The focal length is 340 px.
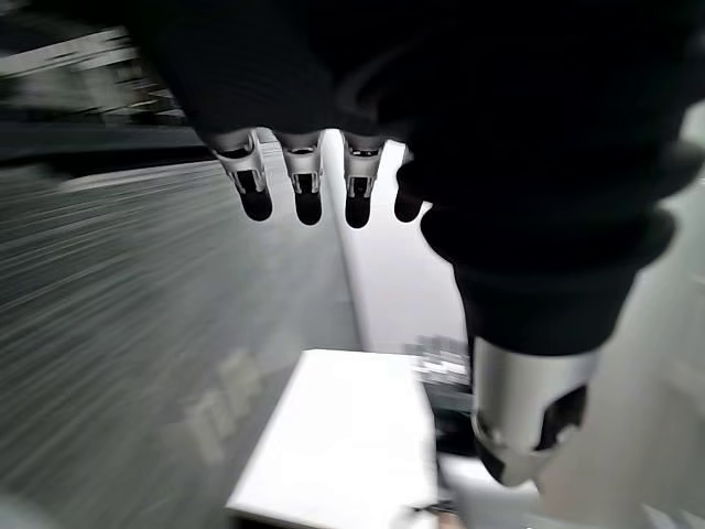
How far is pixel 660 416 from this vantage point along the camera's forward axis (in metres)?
1.60

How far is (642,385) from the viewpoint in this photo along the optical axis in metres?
1.67

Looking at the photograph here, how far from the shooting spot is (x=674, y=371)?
60.68 inches
